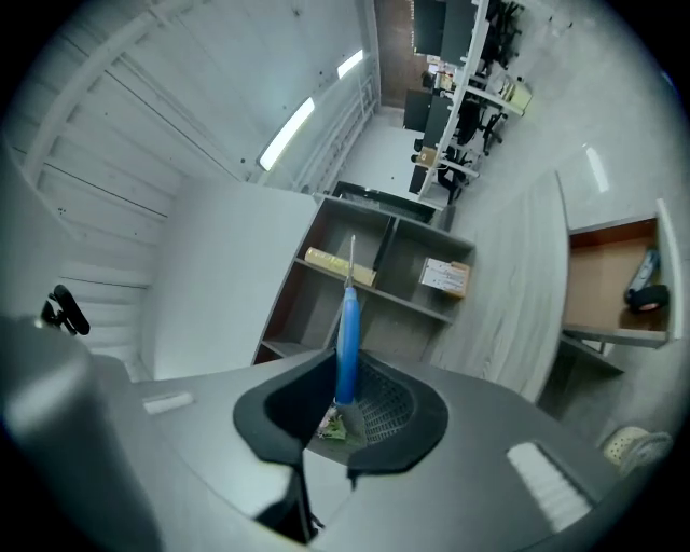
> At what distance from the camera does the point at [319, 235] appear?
about 25.4 inches
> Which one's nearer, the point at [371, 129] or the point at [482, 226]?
the point at [482, 226]
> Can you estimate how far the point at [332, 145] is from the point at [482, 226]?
about 146.8 inches
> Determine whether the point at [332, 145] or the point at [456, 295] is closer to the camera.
the point at [456, 295]
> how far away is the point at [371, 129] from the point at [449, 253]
about 187.9 inches
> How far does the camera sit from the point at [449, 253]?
about 22.5 inches
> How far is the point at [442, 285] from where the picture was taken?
about 18.3 inches
